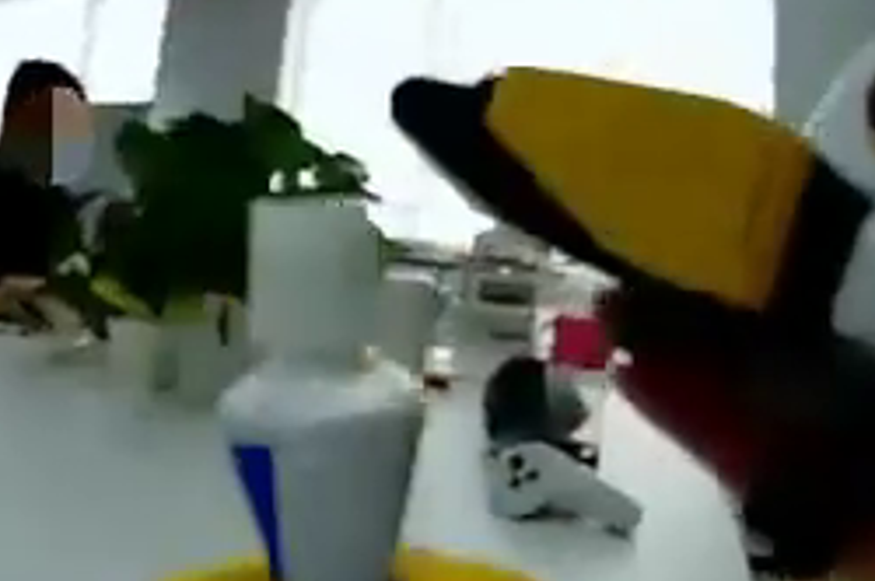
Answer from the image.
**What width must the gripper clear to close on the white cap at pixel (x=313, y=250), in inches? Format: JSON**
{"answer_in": 0.6}

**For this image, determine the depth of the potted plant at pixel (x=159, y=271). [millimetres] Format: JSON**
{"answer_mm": 846}

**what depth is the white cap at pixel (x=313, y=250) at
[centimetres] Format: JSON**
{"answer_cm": 8.7}

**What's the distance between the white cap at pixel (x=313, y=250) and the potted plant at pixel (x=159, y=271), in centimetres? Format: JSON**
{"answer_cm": 79.1}

